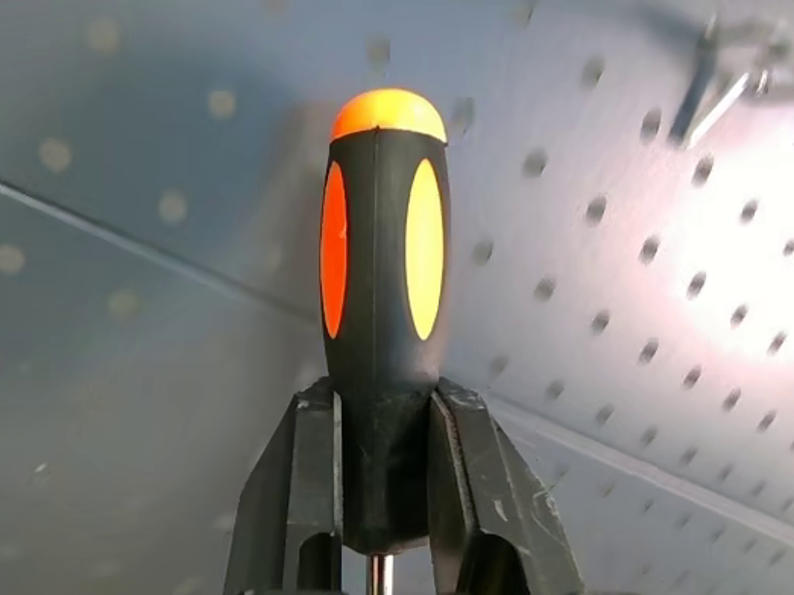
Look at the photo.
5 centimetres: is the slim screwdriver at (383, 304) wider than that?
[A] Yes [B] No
[B] No

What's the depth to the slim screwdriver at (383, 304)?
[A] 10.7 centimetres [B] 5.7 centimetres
[A] 10.7 centimetres

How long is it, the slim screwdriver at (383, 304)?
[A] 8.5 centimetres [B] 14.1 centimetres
[A] 8.5 centimetres

